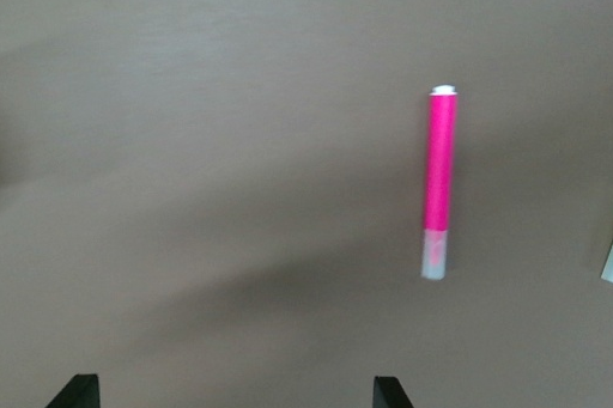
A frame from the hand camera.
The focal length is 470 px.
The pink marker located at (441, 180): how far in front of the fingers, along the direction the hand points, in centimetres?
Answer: 14.8
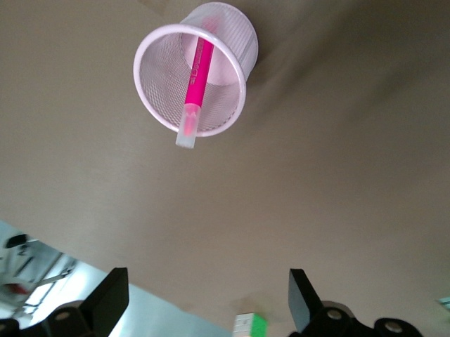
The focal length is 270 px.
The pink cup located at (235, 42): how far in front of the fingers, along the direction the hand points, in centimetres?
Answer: 4.6
